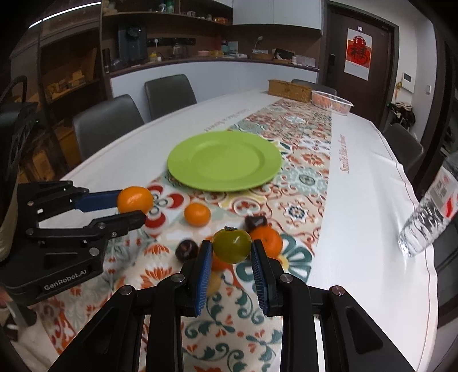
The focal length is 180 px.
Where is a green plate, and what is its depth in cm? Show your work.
Pixel: (226, 160)
Endpoints: (167, 163), (281, 158)
Apparent size = sqrt((281 - 167)^2 + (163 - 158)^2) = 114 px
True size ≈ 21.3 cm
Distance = focal length * true size / apparent size = 180 * 21.3 / 114 = 33.6 cm
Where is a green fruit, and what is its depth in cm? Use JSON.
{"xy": [231, 242], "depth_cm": 11.3}
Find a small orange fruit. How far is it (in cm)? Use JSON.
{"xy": [134, 198], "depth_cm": 14.1}
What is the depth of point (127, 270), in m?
0.17
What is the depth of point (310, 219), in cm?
23.9
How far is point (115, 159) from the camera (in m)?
0.37
